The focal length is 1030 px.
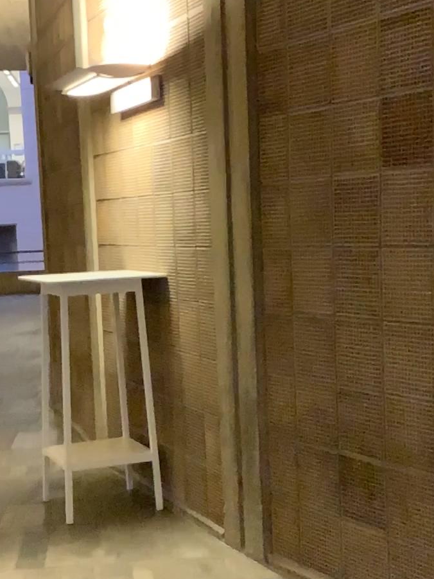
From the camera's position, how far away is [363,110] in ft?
11.6

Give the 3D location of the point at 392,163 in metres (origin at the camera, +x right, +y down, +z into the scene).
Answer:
(0.58, -0.42, 3.45)

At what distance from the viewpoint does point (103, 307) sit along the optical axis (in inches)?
192

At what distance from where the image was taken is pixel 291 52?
387cm

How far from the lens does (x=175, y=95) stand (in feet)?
15.5

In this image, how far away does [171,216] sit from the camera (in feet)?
15.8

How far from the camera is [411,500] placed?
347cm

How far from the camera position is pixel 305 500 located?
3.99m

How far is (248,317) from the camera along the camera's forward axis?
4.18 meters

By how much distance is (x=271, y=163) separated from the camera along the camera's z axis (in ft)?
13.2
